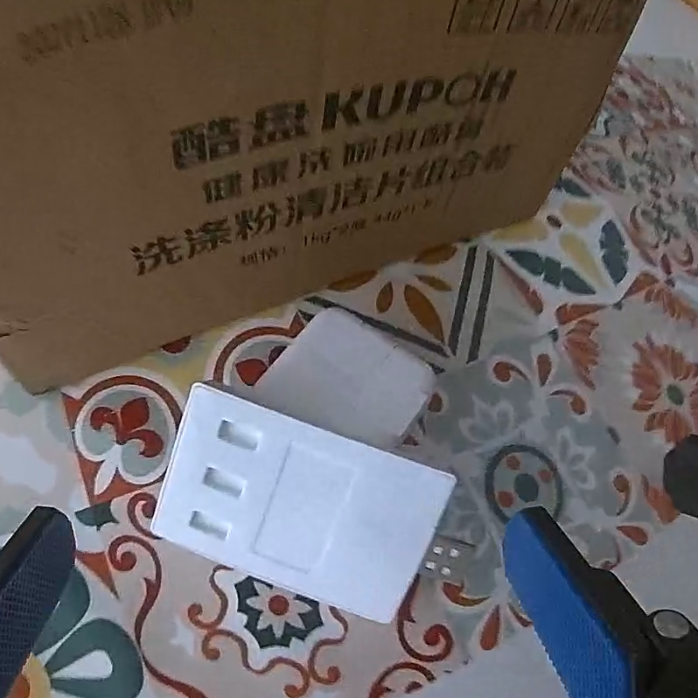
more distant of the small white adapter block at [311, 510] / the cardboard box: the small white adapter block
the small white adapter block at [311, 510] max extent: 7.5 cm
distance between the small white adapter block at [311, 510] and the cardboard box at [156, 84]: 11.1 cm
